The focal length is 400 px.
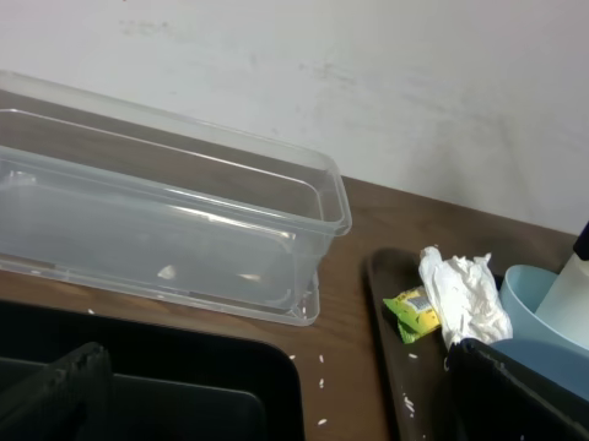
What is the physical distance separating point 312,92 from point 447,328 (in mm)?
369

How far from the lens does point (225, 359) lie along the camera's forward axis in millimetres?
248

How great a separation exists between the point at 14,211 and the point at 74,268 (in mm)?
60

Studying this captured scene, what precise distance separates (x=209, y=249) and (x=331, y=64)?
1.202 ft

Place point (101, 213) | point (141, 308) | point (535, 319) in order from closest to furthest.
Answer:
point (101, 213) < point (141, 308) < point (535, 319)

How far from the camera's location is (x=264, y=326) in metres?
0.321

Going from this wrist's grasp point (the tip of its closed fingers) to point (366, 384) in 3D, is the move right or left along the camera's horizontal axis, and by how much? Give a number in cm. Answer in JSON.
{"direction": "right", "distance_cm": 5.9}

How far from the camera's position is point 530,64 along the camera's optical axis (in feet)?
1.845

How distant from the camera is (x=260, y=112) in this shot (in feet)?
1.897

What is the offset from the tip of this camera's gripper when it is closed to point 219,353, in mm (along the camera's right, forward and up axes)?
(-42, 150, -49)

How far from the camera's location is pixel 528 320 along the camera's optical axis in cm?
36.3

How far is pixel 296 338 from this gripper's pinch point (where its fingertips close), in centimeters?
23.4

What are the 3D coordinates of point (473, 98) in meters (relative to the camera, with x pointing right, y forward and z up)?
(0.256, 0.582, 0.176)

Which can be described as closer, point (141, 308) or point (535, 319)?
point (141, 308)

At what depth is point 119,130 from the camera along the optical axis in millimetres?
366

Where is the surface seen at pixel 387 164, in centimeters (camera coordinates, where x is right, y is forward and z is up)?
(14.4, 63.0, 8.7)

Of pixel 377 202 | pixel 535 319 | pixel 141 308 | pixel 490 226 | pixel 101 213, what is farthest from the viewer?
pixel 490 226

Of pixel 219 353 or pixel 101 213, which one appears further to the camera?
pixel 101 213

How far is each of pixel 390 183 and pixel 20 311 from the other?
54.0 cm

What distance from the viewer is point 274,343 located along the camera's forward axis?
310 millimetres

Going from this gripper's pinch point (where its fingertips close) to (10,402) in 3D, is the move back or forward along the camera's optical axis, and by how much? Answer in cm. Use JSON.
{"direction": "back", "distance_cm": 3.0}

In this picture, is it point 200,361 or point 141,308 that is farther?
point 141,308

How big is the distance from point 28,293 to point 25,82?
0.623 feet

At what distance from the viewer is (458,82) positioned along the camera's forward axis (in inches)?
22.44

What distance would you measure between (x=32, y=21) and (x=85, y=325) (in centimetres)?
47.9

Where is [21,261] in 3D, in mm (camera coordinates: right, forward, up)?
(-212, 297, -32)

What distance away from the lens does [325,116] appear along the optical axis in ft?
1.926
